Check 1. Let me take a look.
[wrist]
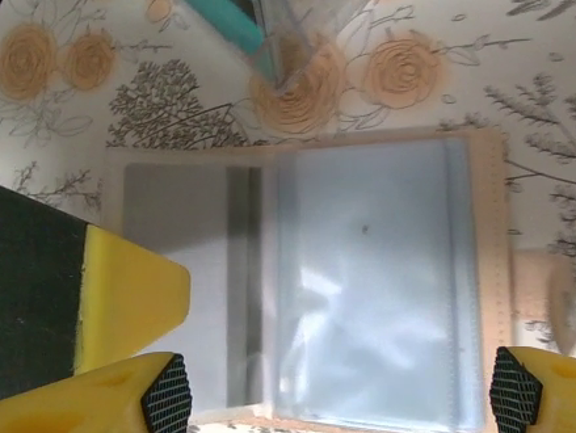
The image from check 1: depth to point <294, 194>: 18.5 centimetres
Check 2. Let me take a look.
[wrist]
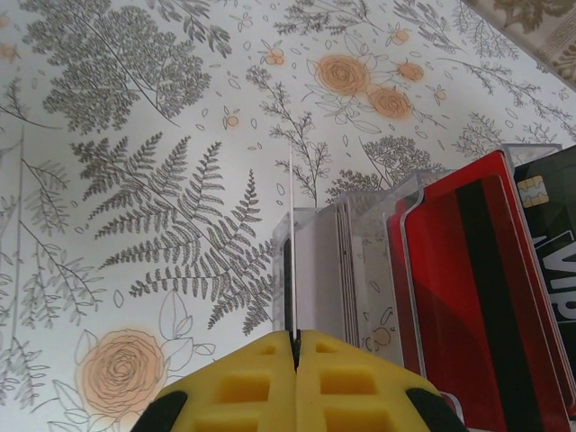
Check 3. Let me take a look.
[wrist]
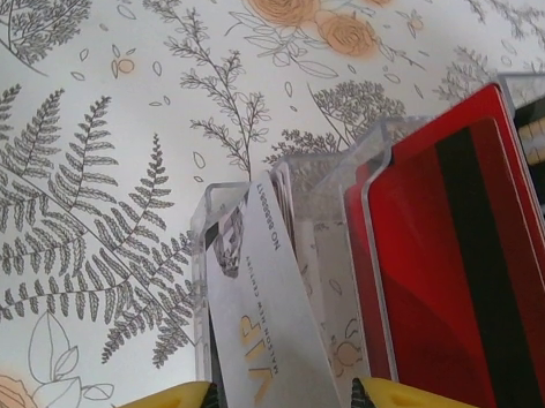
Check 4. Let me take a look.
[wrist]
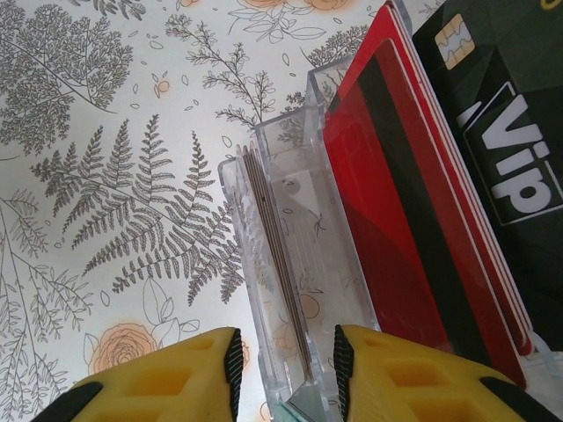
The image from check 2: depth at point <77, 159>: 21.1 centimetres
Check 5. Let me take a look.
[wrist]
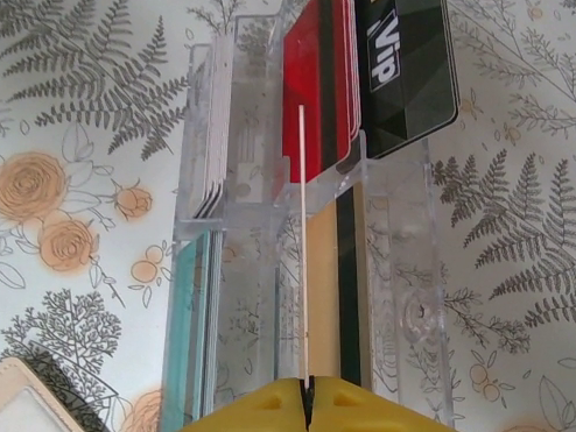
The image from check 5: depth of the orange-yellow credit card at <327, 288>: 15.2 centimetres
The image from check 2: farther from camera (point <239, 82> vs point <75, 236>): Point <239, 82>
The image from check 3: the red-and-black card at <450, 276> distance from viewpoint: 11.6 centimetres
